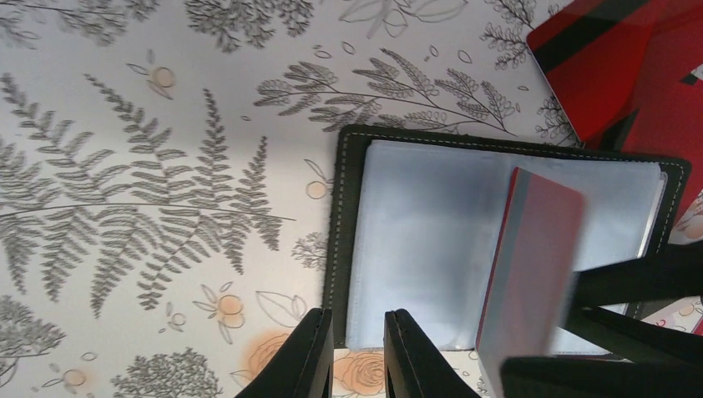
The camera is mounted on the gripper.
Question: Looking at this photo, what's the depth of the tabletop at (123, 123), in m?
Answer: It's roughly 0.140 metres from the lens.

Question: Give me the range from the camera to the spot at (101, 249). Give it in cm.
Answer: I'd estimate 15.3 centimetres.

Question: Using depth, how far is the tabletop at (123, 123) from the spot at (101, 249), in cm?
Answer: About 5.5 centimetres, straight-line.

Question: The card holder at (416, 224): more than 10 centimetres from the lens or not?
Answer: yes

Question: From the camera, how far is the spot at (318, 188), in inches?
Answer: Approximately 6.1 inches.

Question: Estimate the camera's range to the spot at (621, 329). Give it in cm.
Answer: About 11.5 centimetres from the camera.

